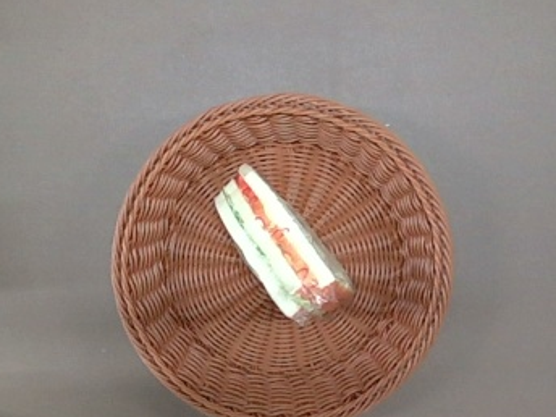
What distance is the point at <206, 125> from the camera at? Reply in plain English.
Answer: The camera depth at the point at <206, 125> is 20.9 inches.
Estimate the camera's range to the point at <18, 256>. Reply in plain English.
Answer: The z-distance from the camera to the point at <18, 256> is 23.4 inches.
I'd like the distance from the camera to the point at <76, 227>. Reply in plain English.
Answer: The depth of the point at <76, 227> is 23.3 inches.
